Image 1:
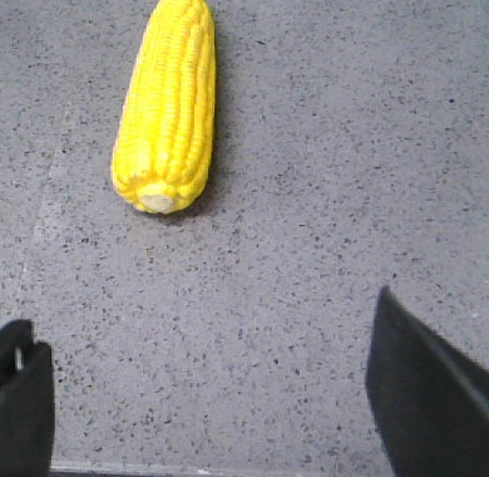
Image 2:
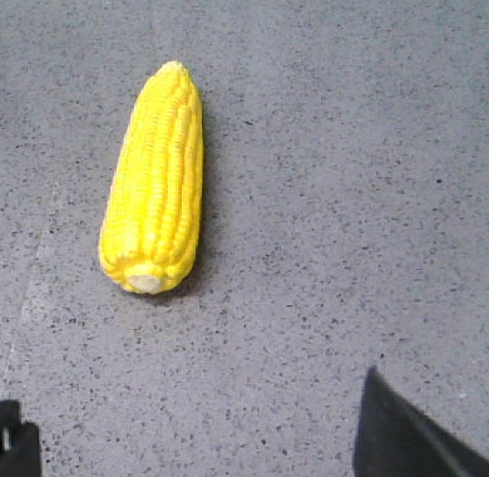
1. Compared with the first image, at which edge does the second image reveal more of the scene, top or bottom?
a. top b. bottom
a
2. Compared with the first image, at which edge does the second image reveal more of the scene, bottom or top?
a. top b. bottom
a
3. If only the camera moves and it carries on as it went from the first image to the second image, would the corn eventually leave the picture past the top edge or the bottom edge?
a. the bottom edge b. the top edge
a
